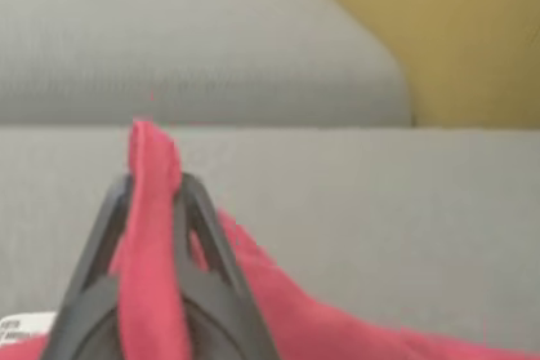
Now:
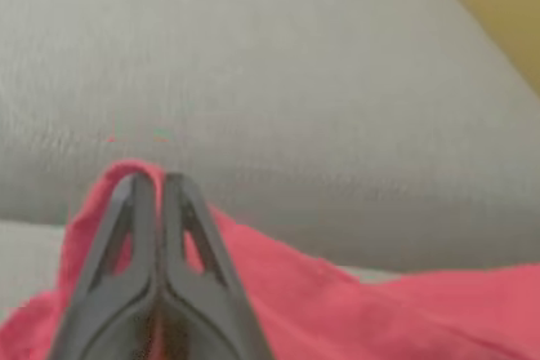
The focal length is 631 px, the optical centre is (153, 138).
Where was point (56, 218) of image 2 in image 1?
out of view
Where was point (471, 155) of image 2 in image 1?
[285, 48]
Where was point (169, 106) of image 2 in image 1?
[33, 40]
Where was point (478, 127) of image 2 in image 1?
[290, 29]
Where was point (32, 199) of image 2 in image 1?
out of view
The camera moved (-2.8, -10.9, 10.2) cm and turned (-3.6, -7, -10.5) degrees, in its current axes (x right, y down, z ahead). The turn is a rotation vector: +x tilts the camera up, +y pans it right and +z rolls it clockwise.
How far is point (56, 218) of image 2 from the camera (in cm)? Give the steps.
Same point in image 1: out of view, so can't triangulate
Depth by eye ≈ 42.4 cm
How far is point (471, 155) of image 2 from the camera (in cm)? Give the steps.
Same point in image 1: (285, 48)
Lens distortion: small
With the camera's turn undone = (285, 48) rotated by (3.6, 7, 10.5) degrees = (388, 37)
Disparity in y = 37 - 155 = -118 px
Pixels from centre = 37 - 138 = -101 px
Depth = (focal length × move down - pixels from centre × move ahead) / disparity = (631 × (-10.9) - (-101) × 10.2) / (-118) = (-6877.9 - (-1030.2)) / (-118) = -5847.7 / (-118) = 49.6 cm
